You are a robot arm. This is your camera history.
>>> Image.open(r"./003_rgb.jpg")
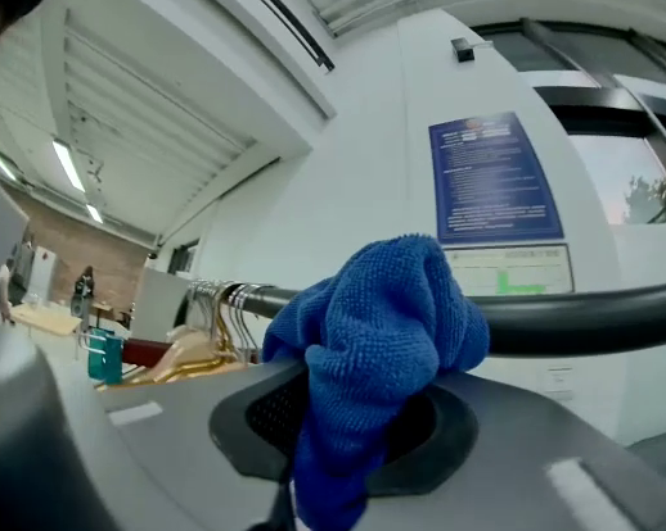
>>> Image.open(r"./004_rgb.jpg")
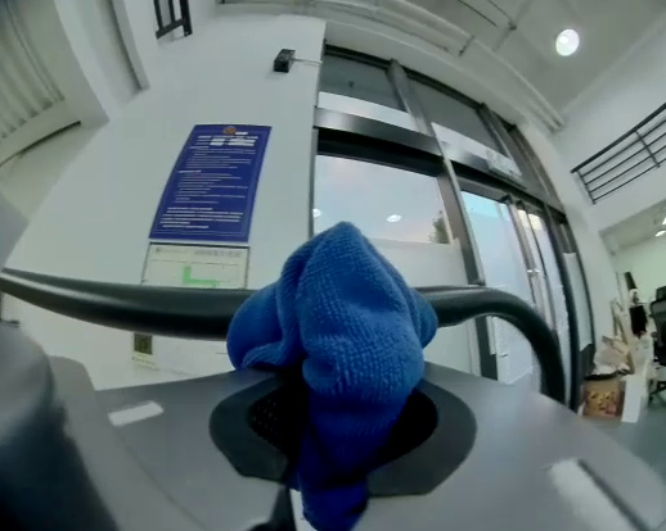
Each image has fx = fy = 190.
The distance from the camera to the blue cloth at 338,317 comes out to 68 mm.
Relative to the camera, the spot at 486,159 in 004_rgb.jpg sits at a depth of 1291 mm.
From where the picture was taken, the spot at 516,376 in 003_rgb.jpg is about 252 mm away.
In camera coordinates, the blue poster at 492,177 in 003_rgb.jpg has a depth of 376 mm.
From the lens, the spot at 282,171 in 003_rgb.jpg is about 1092 mm away.
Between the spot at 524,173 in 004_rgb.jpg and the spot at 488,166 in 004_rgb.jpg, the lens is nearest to the spot at 488,166 in 004_rgb.jpg.
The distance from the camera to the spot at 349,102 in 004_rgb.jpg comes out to 1407 mm.
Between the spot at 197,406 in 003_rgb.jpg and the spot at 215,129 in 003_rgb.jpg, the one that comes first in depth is the spot at 197,406 in 003_rgb.jpg.
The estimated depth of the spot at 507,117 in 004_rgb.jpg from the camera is 2001 mm.
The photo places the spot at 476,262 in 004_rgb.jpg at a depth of 952 mm.
